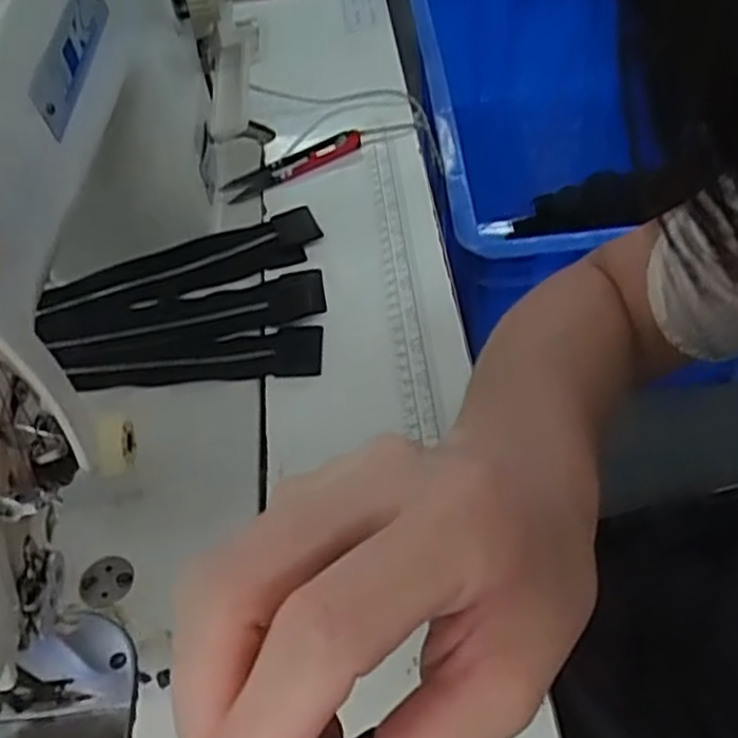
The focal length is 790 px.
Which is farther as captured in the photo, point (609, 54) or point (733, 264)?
point (609, 54)

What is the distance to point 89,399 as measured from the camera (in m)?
0.44

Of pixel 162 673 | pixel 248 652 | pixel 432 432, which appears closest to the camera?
pixel 248 652

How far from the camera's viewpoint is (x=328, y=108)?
620 millimetres

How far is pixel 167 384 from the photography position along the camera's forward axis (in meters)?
0.44

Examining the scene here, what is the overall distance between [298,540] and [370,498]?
0.02m

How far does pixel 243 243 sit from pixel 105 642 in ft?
0.86

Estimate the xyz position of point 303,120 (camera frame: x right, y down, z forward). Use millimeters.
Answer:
(-50, -190, 602)

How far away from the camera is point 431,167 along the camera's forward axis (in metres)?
0.57

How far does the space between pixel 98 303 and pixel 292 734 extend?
40.9 cm

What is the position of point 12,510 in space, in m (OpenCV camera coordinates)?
(-0.099, 0.039, 0.217)

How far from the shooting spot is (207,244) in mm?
502

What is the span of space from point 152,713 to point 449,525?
0.778 feet

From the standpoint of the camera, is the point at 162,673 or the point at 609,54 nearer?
the point at 162,673

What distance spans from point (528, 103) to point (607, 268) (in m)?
0.69

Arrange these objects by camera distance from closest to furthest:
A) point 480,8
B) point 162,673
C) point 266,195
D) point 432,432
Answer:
point 162,673, point 432,432, point 266,195, point 480,8

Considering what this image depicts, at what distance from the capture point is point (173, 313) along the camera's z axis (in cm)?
47.6

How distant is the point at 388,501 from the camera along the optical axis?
150 mm

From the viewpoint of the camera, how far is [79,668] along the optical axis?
33.5 cm

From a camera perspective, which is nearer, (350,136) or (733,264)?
(733,264)

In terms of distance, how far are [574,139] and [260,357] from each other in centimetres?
69.8

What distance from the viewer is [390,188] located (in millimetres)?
545

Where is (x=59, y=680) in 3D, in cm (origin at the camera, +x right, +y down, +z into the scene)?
(-13.1, 13.2, 33.2)
